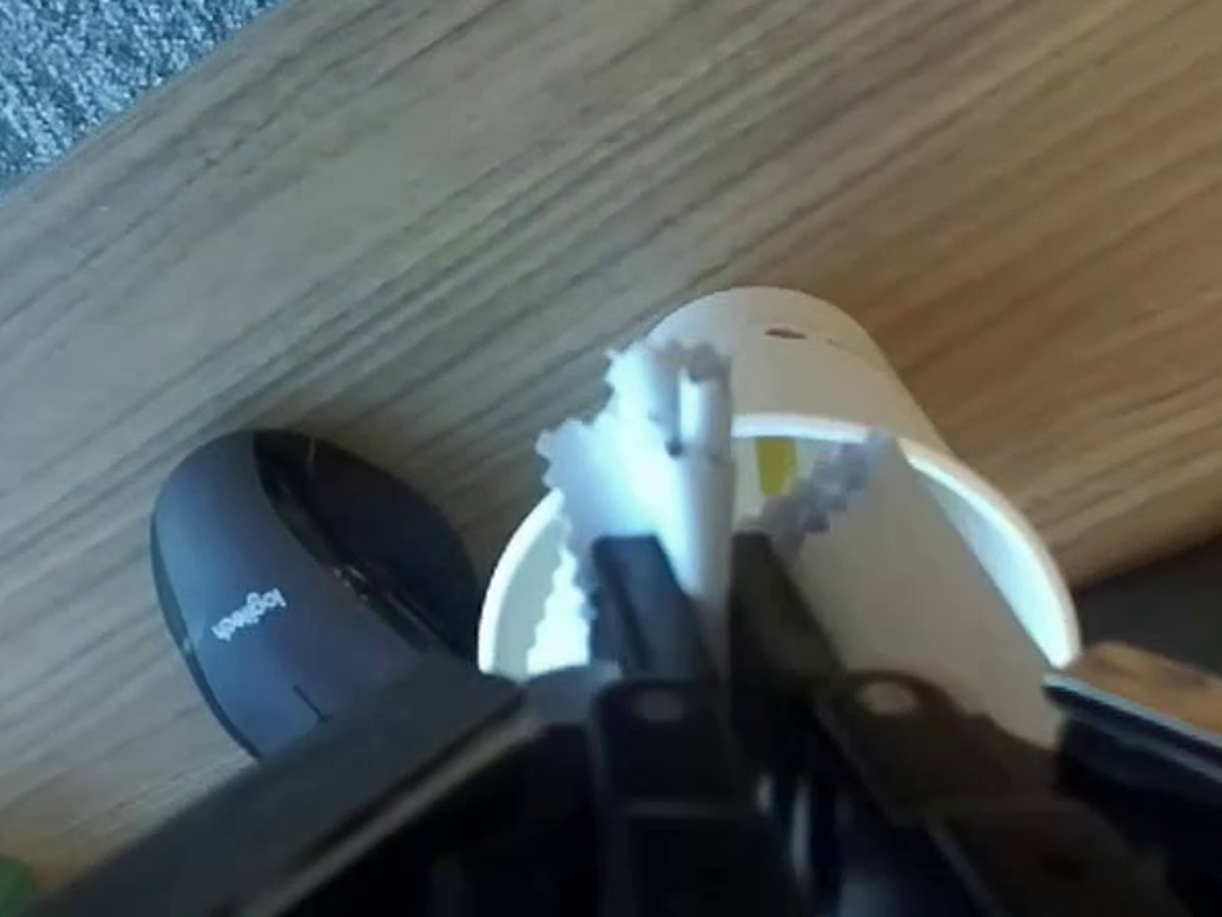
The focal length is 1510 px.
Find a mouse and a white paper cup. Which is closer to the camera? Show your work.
Mouse: at (310, 562), depth ≈ 32.7 cm
White paper cup: at (750, 325), depth ≈ 28.4 cm
Depths: 28.4 < 32.7
Closer to the camera: white paper cup
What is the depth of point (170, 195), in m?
0.34
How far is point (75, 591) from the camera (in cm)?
39.2
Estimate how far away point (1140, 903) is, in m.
0.09
